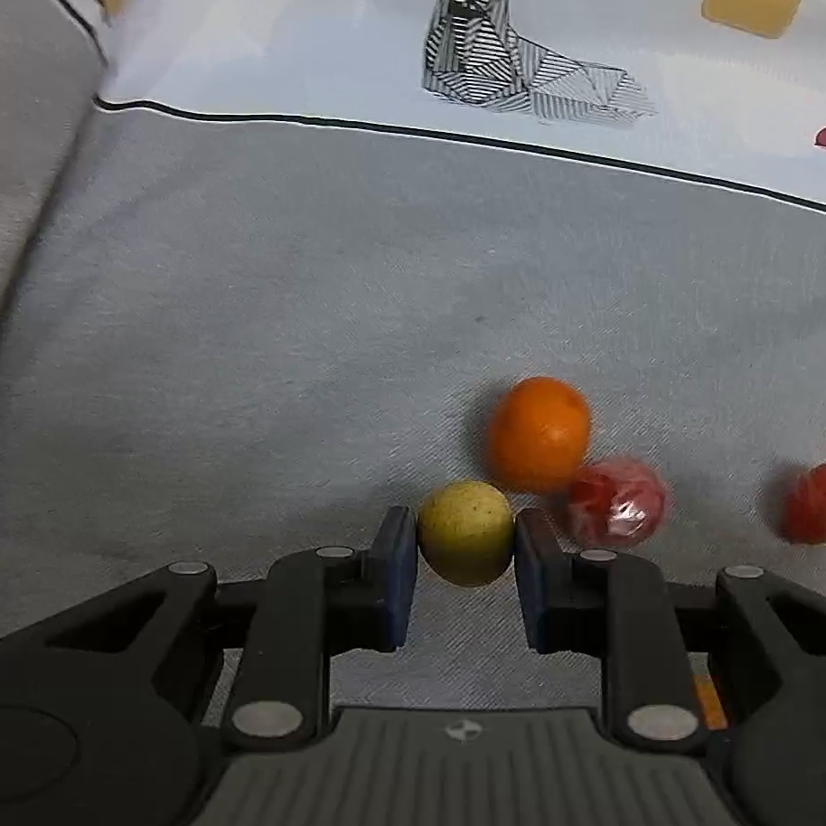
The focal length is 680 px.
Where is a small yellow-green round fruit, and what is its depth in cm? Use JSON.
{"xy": [466, 521], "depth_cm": 13.7}
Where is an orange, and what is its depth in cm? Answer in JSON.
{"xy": [536, 448], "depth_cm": 20.1}
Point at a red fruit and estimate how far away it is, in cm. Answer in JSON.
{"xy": [616, 497], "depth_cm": 20.1}
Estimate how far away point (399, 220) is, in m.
0.273
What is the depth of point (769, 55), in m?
0.353
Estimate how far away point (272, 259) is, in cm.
25.1
